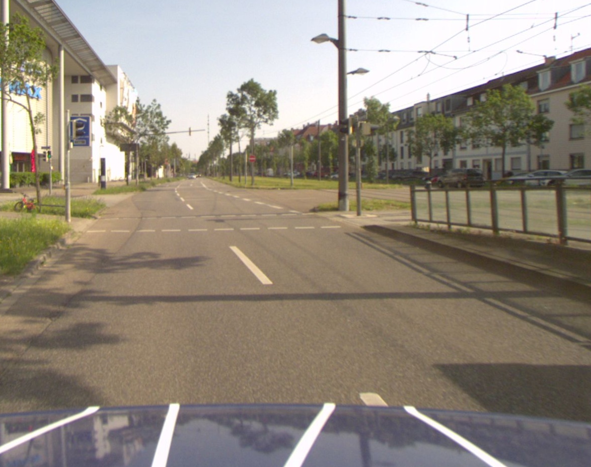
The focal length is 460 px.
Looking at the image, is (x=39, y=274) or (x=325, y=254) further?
(x=325, y=254)

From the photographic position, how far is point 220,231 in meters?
12.5

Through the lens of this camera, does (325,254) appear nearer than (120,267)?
No

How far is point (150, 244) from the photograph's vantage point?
1017 centimetres

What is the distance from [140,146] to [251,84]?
1292 centimetres

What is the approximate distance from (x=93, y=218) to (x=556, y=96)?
52.9 meters

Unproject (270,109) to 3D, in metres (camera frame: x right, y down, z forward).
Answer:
(-2.54, -10.94, 40.63)

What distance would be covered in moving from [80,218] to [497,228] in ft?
41.4

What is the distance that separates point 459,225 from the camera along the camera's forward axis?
32.6ft

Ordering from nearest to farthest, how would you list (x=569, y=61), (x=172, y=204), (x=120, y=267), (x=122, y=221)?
(x=120, y=267)
(x=122, y=221)
(x=172, y=204)
(x=569, y=61)

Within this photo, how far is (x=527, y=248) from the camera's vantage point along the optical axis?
8272mm

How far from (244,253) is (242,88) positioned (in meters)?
35.1

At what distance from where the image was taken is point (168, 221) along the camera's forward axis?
15276 mm

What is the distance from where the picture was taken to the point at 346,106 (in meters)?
16.7

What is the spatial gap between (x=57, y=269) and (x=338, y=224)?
341 inches

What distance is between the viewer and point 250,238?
1136 cm

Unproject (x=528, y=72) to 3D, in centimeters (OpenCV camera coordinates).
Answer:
(2740, -2036, 6424)

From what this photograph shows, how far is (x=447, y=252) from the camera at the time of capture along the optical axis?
908 cm

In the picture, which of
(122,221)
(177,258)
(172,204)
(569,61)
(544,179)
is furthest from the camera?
(569,61)

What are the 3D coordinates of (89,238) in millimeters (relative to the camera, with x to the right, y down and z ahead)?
(-5264, 194, 10886)

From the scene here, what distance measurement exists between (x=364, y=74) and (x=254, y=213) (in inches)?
253

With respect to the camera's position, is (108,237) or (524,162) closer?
(108,237)

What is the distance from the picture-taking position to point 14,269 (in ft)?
21.5
